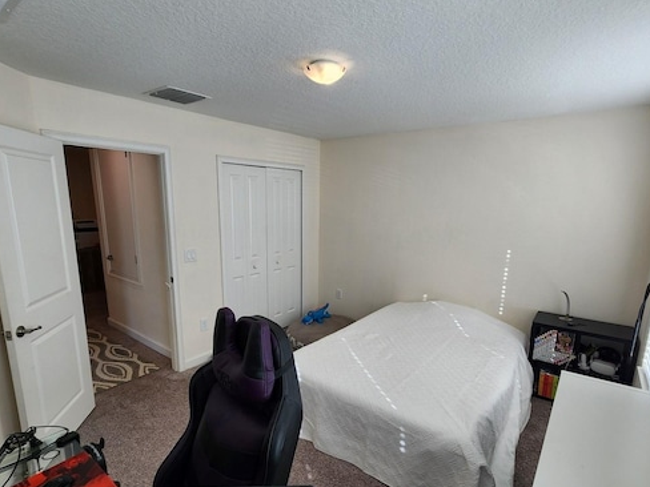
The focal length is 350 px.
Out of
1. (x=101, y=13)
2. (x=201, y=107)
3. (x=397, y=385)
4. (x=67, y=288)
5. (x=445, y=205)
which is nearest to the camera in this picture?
(x=101, y=13)

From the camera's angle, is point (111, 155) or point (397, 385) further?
point (111, 155)

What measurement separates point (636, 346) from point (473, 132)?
6.84ft

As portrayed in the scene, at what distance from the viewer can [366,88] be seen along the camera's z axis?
226cm

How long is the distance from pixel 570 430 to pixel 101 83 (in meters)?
3.09

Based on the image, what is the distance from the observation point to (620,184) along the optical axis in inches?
101

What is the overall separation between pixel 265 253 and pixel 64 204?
73.9 inches

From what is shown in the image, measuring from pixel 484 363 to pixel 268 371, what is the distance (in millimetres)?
1728

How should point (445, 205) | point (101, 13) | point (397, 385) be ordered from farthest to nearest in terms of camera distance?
point (445, 205) → point (397, 385) → point (101, 13)

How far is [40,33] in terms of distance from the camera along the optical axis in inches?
65.6

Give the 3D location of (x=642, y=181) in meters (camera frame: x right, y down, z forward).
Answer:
(2.30, -0.44, 2.50)

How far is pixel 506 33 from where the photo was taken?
1.50m

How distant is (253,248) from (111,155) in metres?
1.65

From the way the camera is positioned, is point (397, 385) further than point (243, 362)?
Yes

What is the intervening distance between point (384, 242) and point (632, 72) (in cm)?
237

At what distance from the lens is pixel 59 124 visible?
2.40m

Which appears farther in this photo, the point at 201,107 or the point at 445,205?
the point at 445,205

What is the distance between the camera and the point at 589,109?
261 cm

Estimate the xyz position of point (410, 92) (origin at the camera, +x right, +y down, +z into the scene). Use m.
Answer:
(0.55, -0.95, 2.31)

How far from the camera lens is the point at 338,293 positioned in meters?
4.34

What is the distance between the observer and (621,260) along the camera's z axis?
259 centimetres

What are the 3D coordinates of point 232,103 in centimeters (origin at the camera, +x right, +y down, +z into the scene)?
(-67, -102, 270)

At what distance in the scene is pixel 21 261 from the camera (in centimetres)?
199
